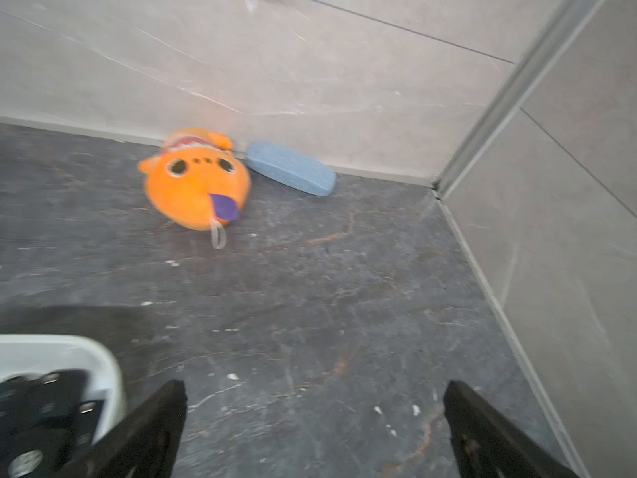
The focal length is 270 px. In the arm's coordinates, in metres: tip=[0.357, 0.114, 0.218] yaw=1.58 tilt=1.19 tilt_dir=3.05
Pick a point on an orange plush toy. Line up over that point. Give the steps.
Orange plush toy: pixel (197, 180)
Spot straight below the gripper: (264, 449)
Gap right in the image ≈ -0.115 m
Gap up in the image ≈ 0.215 m
Image right, in the arm's axes = (cos(yaw), sin(yaw)) = (cos(1.58), sin(1.58)) = (-0.009, 1.000)
Image up, in the arm's axes = (-sin(yaw), cos(yaw)) = (-1.000, -0.009)
Move = gap right · image right + gap up · image up = -0.115 · (-0.009, 1.000) + 0.215 · (-1.000, -0.009) = (-0.214, -0.117) m
New position = tip + move = (0.357, 0.114) + (-0.214, -0.117) = (0.143, -0.003) m
Distance to move = √((-0.214)² + (-0.117)²) = 0.244 m
Lined up to begin with (within 0.02 m)? 0.244 ≥ 0.02, so no
